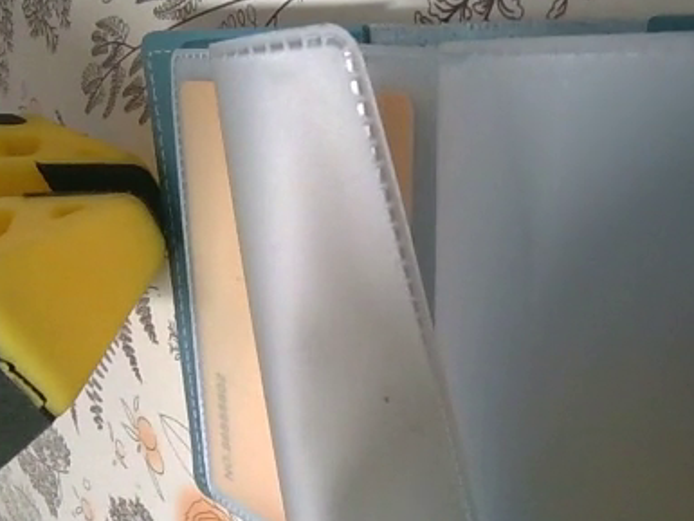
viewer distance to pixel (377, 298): 9.8 cm
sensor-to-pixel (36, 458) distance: 29.6 cm
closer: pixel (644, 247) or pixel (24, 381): pixel (644, 247)
